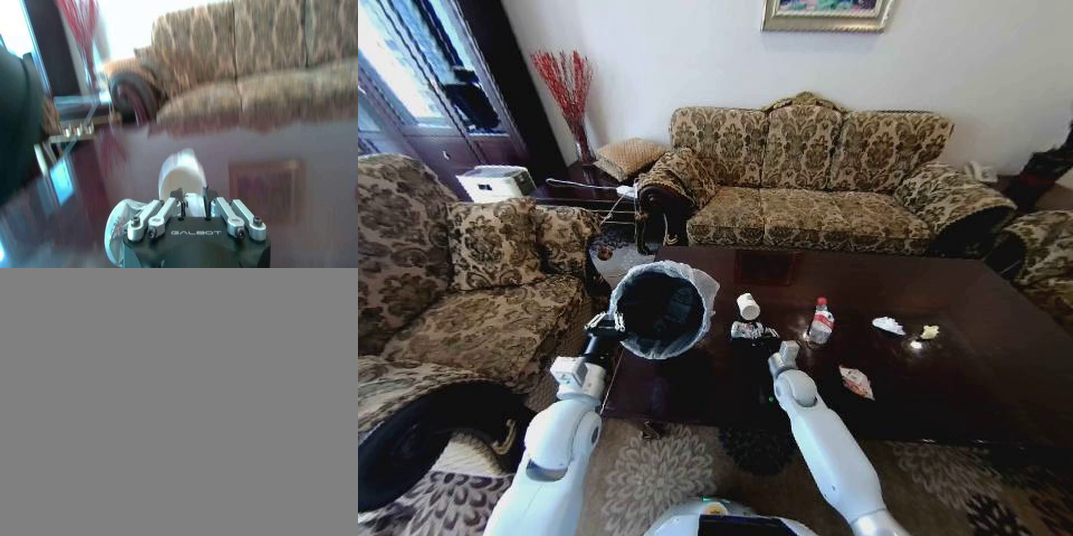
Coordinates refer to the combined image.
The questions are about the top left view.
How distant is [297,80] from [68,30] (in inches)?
97.81

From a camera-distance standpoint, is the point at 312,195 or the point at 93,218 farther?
the point at 93,218

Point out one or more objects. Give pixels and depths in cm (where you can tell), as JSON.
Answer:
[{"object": "white paper cup", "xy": [180, 173]}, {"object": "patterned sofa", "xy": [251, 67], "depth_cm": 155.2}, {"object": "glossy dark table", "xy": [290, 145], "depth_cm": 46.7}]

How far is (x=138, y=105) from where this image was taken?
124.0 cm

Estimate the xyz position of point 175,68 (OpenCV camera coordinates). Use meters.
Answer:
(-0.041, -0.393, 1.393)

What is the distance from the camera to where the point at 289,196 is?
1.063 ft

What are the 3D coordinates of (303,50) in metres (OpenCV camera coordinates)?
(0.987, -0.522, 1.456)

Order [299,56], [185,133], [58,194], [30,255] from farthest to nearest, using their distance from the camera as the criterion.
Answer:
[299,56], [185,133], [58,194], [30,255]

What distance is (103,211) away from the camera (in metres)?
0.379

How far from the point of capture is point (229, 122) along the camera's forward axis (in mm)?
687

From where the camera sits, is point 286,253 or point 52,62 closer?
point 286,253

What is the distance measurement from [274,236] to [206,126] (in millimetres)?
445

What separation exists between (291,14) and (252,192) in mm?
1576

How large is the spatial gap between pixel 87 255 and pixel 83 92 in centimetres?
245.4

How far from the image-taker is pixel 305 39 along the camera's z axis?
4.762 ft

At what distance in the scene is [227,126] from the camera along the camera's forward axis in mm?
650

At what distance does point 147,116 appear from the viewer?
1252mm

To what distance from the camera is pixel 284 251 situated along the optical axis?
0.242m
